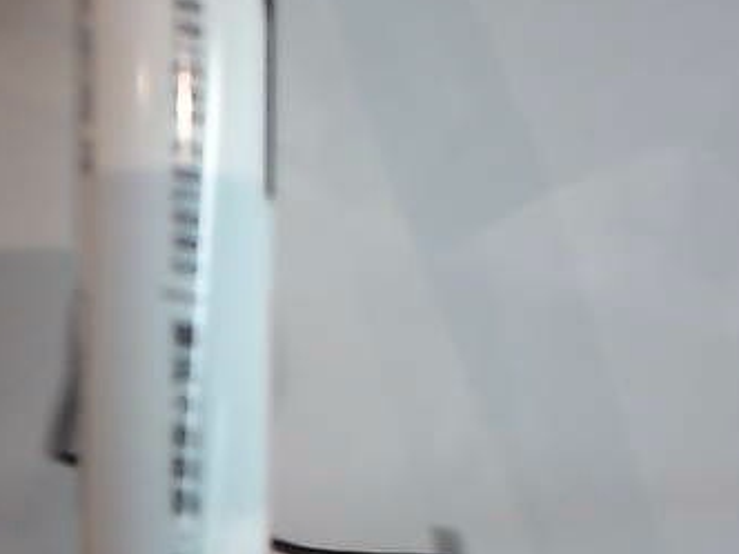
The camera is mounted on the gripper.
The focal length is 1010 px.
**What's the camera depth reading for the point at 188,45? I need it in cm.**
7.1

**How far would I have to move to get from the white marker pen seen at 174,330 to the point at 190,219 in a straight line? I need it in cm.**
0.8

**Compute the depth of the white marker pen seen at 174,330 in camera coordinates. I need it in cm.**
7.2

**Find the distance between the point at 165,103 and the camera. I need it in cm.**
7.1

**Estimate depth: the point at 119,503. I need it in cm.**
7.3

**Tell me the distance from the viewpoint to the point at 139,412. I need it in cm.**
7.2

